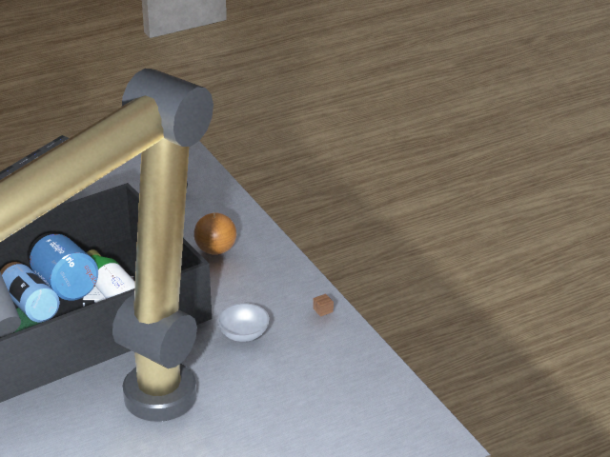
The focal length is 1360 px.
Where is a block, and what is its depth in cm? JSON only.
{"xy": [323, 305], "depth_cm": 235.8}
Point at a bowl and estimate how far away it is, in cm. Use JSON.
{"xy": [243, 322], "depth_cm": 235.1}
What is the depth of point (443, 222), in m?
4.02
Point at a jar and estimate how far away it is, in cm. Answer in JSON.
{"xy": [30, 292], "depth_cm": 226.0}
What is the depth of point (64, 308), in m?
2.38
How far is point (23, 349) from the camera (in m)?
2.16
